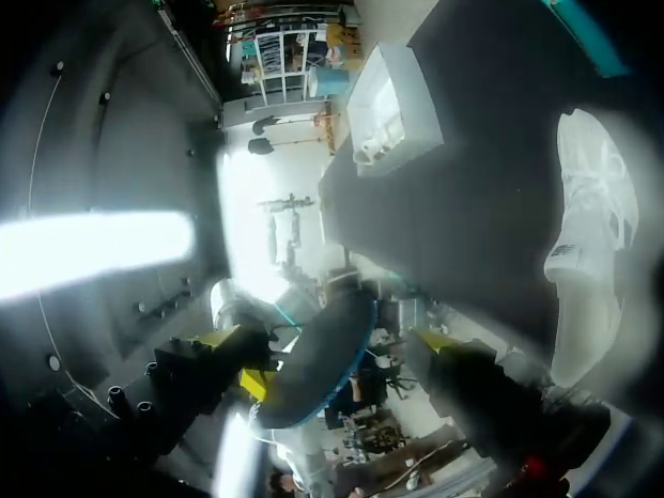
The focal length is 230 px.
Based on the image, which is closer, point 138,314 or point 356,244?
point 356,244

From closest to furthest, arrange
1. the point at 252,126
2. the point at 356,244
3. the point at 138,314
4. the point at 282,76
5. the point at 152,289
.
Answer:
the point at 356,244 → the point at 138,314 → the point at 152,289 → the point at 282,76 → the point at 252,126

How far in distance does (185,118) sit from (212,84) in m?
0.974

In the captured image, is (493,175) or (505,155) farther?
(493,175)

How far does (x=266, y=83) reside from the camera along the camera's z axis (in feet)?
12.081

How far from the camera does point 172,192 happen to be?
324.6 centimetres

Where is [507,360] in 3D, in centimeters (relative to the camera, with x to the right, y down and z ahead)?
(89.1, 56.3, 77.8)

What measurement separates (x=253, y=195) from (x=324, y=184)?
2710 mm

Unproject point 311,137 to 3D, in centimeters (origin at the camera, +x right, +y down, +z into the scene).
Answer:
(-44.1, -246.2, 454.2)

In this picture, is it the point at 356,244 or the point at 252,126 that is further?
the point at 252,126

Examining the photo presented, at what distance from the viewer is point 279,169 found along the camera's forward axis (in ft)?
14.616

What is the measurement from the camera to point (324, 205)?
2481mm

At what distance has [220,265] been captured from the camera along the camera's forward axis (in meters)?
4.393

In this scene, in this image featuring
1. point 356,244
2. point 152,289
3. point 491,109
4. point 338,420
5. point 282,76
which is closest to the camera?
point 491,109

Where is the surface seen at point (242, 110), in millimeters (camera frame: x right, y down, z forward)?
(-2056, -3200, 4206)

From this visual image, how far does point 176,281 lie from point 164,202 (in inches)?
53.31

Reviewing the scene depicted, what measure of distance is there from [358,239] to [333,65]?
2595 millimetres

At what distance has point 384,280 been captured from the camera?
2.474m

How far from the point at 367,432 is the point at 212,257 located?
190.72 inches

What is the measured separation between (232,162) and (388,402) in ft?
18.790

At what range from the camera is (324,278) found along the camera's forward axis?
477.4 centimetres

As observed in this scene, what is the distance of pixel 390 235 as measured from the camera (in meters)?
0.828

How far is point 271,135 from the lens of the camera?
14.417 feet
